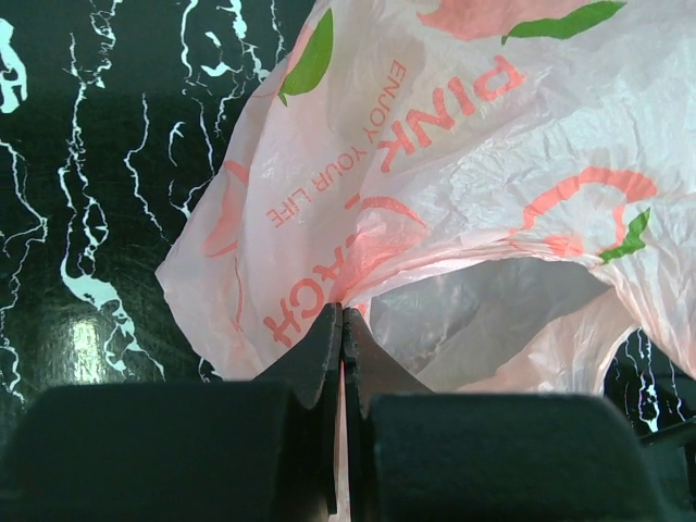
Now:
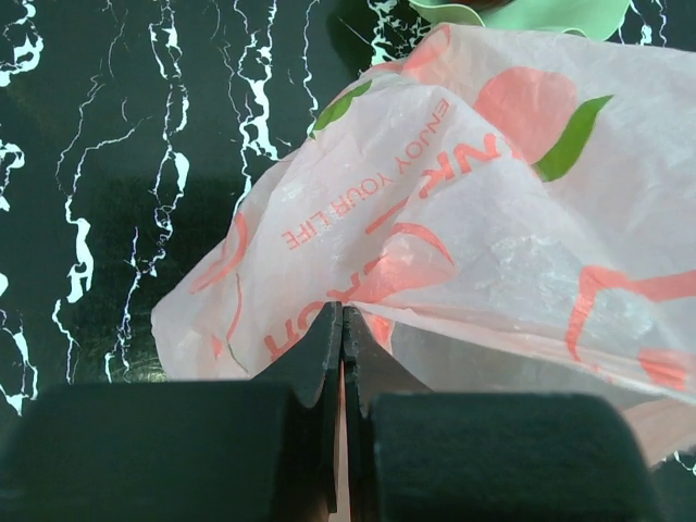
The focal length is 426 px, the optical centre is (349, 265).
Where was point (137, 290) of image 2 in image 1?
[84, 102]
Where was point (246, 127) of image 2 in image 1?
out of view
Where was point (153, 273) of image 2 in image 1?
[100, 84]
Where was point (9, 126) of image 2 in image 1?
out of view
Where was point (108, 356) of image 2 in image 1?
[61, 170]
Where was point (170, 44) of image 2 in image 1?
out of view
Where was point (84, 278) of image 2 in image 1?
[17, 87]
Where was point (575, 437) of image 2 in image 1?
on the gripper
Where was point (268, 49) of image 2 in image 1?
out of view
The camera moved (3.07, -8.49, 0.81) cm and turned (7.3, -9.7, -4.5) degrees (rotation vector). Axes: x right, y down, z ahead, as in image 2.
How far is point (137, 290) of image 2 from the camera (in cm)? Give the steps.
Match in image 1: (84, 102)
Lens distortion: small
Corrected for the turn = (84, 102) rotated by (-7.3, 9.7, 4.5) degrees = (193, 157)
Shift in y = 157 − 290 = -133 px
Pixels from centre = 157 − 265 = -108 px
Depth = (focal length × move down − pixels from centre × move ahead) / shift = (426 × (-8.49) − (-108) × 0.81) / (-133) = (-3616.74 − (-87.48)) / (-133) = -3529.26 / (-133) = 26.5 cm
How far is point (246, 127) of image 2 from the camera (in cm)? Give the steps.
Match in image 1: out of view, so can't triangulate
Estimated depth ≈ 29.5 cm
